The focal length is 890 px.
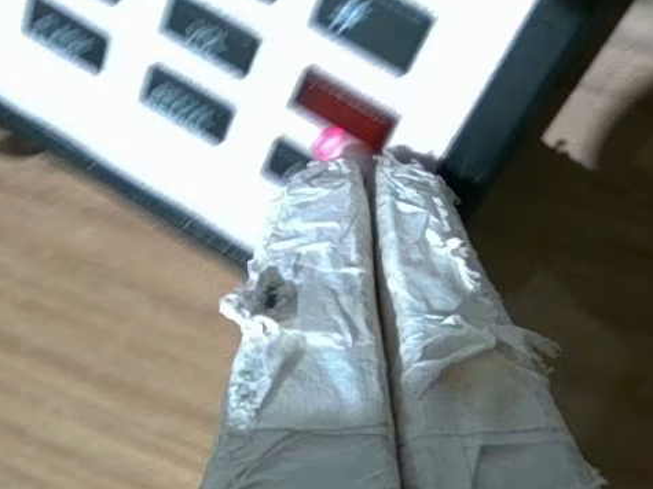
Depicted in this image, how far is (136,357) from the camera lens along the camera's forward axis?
0.191 m

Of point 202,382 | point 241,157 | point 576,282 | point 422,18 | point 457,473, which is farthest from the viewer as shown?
point 202,382

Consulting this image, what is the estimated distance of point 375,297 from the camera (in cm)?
9.9

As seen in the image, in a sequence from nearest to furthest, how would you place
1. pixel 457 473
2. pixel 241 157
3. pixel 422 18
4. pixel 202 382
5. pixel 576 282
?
pixel 457 473, pixel 422 18, pixel 241 157, pixel 576 282, pixel 202 382

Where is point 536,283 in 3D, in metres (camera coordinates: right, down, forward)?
(0.038, 0.007, 0.161)

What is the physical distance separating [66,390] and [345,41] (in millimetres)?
122

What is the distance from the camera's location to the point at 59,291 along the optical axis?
0.190 meters

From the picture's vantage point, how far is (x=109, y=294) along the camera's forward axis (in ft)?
0.611

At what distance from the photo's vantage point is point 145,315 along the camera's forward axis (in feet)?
0.608

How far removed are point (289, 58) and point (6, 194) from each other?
0.091m

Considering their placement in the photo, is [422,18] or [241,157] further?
[241,157]

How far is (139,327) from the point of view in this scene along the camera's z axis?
0.615ft

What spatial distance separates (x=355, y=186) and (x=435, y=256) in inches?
0.73

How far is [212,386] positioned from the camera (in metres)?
0.188

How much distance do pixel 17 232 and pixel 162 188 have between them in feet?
0.200

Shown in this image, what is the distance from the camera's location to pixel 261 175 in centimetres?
13.3

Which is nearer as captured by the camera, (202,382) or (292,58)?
(292,58)

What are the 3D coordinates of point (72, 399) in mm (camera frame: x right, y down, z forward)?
(-59, 36, 202)

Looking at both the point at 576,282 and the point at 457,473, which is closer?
the point at 457,473

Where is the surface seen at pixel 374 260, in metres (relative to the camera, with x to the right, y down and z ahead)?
(0.006, 0.002, 0.107)

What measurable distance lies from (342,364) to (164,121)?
0.061 m

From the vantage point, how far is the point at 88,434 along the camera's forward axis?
0.205 m
